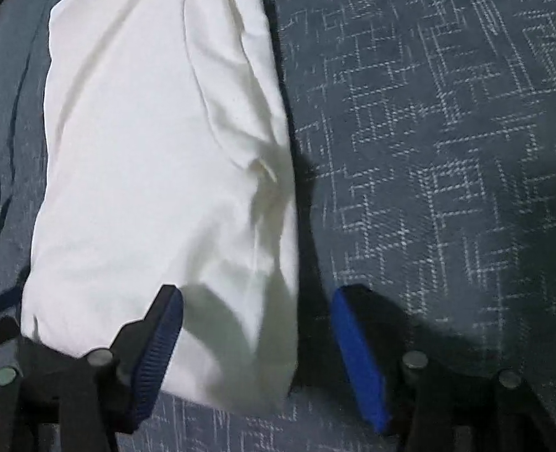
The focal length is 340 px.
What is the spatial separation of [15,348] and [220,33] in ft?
1.174

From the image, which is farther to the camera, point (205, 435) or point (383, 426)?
point (205, 435)

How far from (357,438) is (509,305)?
72 millimetres

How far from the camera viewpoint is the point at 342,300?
0.108m

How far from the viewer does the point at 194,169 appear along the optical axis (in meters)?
0.147

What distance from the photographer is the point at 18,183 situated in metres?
0.296

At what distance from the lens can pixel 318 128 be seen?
0.438 feet

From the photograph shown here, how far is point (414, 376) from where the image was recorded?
73 mm

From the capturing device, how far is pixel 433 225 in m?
0.106

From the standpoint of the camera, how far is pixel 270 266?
12.3 centimetres

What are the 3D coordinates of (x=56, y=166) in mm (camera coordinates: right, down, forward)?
(-175, -46, 225)

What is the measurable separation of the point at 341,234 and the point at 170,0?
0.600 ft

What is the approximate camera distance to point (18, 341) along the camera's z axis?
0.258 m

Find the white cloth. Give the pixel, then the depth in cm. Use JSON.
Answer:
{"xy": [159, 136], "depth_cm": 16.4}

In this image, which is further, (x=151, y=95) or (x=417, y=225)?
(x=151, y=95)

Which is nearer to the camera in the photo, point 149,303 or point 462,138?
point 462,138

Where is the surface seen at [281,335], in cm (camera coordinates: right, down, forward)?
(0.1, 3.9, 11.9)

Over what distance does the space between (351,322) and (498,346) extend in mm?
53

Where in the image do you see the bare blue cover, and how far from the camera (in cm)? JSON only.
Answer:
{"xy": [506, 103], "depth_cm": 9.5}
